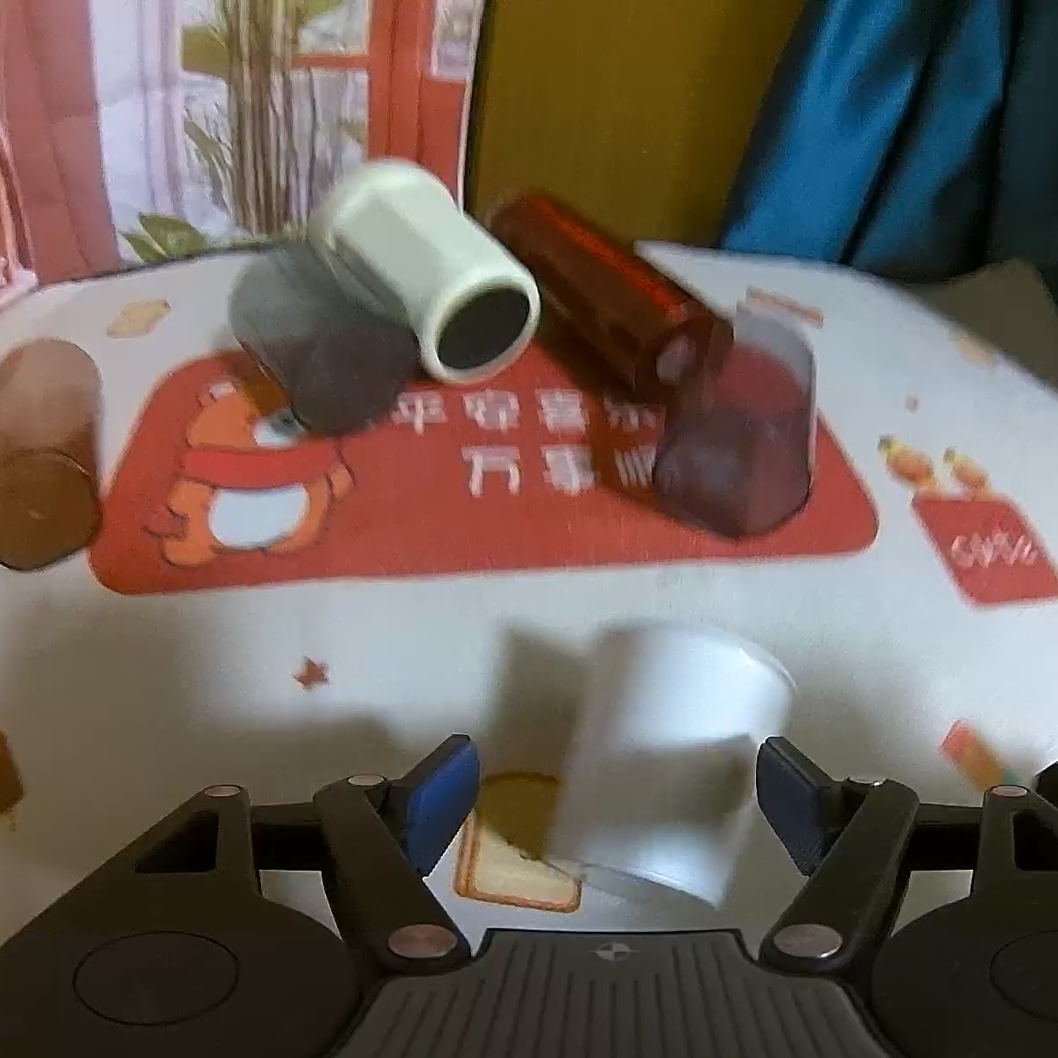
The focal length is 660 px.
**Question:** To grasp the brown translucent cup @ (735,464), what opening width is needed?
a: 4 inches
b: 2 inches
c: 8 inches
d: 15 inches
**Answer:** b: 2 inches

**Question:** Please tell me the depth of the small white cup @ (680,705) as seen from the camera.
a: 4 inches
b: 2 inches
c: 9 inches
d: 6 inches
**Answer:** d: 6 inches

**Question:** Which is farther from the spot the photo was taken from, the brown translucent cup @ (735,464) or the brown tumbler @ (642,321)?
a: the brown translucent cup
b: the brown tumbler
**Answer:** b: the brown tumbler

